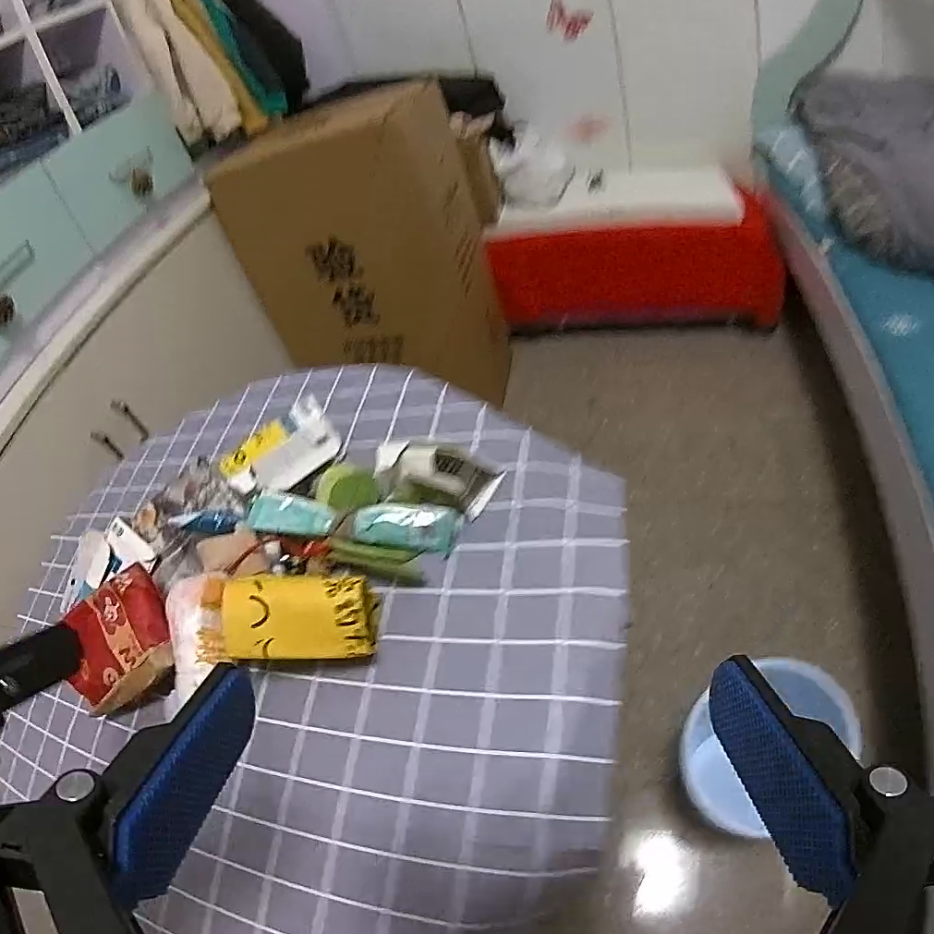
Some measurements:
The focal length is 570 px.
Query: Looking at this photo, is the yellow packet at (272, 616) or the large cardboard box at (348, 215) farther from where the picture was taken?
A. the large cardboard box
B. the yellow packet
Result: A.
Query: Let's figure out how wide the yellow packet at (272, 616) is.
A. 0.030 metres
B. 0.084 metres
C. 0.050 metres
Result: C.
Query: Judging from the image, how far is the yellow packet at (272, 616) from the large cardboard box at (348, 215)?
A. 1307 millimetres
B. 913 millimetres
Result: B.
